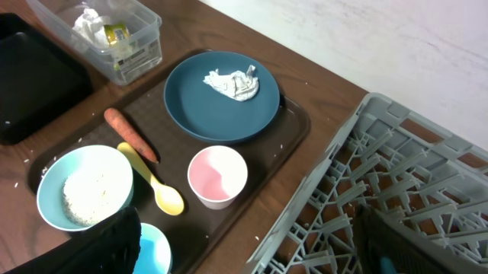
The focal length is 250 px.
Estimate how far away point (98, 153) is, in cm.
36.1
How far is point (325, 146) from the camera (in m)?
0.451
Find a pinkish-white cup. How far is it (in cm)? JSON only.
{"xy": [217, 168], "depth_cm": 36.8}
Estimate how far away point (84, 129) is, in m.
0.422
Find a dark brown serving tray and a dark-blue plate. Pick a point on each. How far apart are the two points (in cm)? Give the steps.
Dark brown serving tray: pixel (194, 230), depth ≈ 35.6 cm
Dark-blue plate: pixel (221, 120), depth ≈ 45.6 cm
Offset across the image ≈ 16.8 cm
Depth offset = 45.6 − 35.6 = 10.0 cm
Total distance = √(offset across the image² + depth offset²) = √(16.8² + 10.0²) = 19.6 cm
